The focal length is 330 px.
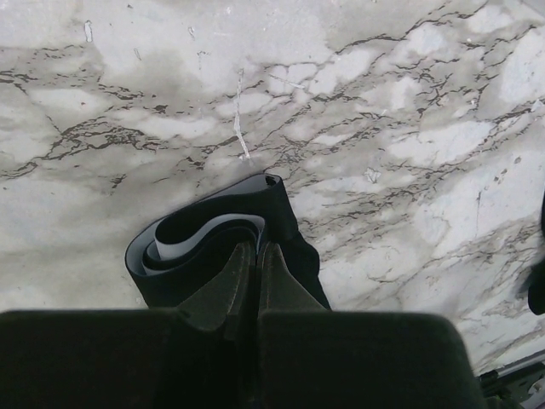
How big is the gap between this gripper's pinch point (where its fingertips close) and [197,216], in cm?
3.4

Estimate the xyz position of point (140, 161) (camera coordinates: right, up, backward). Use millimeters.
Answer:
(-57, 20, -141)

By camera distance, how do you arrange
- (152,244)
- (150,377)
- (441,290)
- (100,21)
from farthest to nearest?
(441,290)
(152,244)
(100,21)
(150,377)

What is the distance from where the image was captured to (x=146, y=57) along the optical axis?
0.408 feet

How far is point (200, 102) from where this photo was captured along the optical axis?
139 millimetres

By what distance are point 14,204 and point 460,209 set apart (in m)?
0.254

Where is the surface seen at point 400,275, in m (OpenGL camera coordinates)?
(0.091, -0.049, -0.243)

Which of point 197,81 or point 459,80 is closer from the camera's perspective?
point 197,81

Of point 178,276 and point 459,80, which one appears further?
point 459,80

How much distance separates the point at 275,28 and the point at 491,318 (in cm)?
34.4

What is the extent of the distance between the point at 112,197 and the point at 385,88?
13.9cm

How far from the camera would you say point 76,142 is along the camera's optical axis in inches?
5.09

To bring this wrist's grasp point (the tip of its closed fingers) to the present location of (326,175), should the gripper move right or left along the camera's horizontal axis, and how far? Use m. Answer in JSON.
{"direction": "right", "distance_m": 0.034}

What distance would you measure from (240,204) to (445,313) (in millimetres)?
233

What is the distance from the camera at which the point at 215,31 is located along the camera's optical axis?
0.421 ft

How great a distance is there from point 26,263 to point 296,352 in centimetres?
15.8

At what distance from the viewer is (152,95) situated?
5.16 inches

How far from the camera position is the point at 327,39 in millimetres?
145

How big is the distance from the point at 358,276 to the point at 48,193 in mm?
182

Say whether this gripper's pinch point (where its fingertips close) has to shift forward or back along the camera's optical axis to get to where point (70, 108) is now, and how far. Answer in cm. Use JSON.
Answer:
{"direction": "back", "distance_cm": 2.6}

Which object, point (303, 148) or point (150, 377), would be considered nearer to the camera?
point (150, 377)

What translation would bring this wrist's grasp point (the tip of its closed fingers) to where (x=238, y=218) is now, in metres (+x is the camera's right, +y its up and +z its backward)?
(-0.011, 0.014, -0.010)

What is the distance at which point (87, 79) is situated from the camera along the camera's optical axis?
0.121 meters

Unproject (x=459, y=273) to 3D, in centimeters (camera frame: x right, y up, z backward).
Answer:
(15.0, -5.2, -27.0)

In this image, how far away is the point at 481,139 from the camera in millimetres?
207

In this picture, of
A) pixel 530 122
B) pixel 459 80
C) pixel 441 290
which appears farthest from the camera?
pixel 441 290

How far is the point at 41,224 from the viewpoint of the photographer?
13.9 cm
